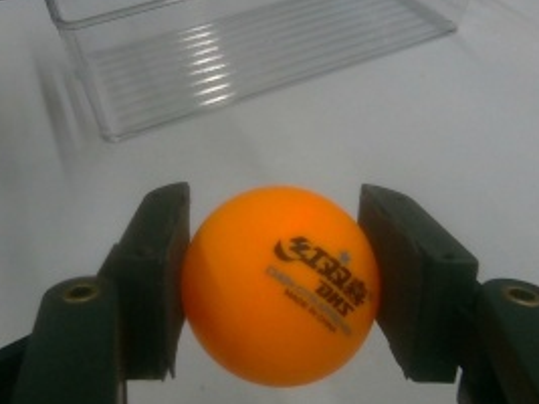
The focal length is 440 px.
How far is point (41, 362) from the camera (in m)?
0.05
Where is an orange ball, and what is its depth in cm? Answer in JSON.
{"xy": [279, 275], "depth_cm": 6.6}
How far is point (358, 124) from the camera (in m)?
0.25
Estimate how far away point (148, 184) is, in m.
0.23
